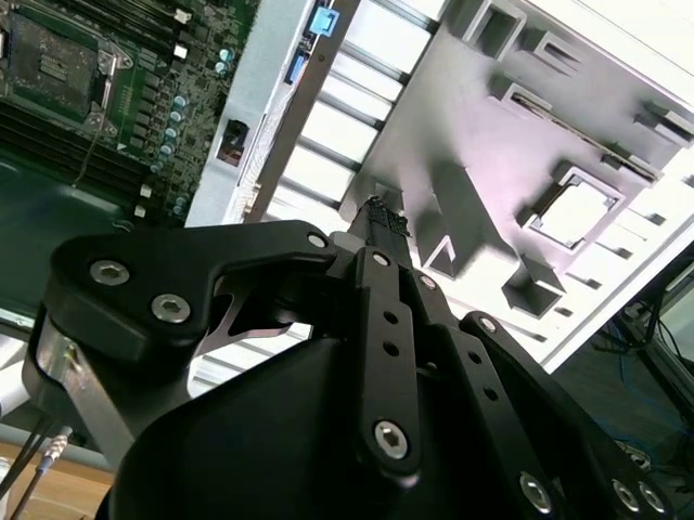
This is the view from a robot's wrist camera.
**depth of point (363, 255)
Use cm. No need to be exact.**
From where the picture was taken, point (363, 255) is about 12 centimetres away.

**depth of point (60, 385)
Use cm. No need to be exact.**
From where the picture was taken, point (60, 385) is about 8 centimetres away.

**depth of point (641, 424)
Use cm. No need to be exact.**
From where the picture was taken, point (641, 424) is about 174 centimetres away.

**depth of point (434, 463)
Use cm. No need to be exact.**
From where the picture was taken, point (434, 463) is about 7 centimetres away.

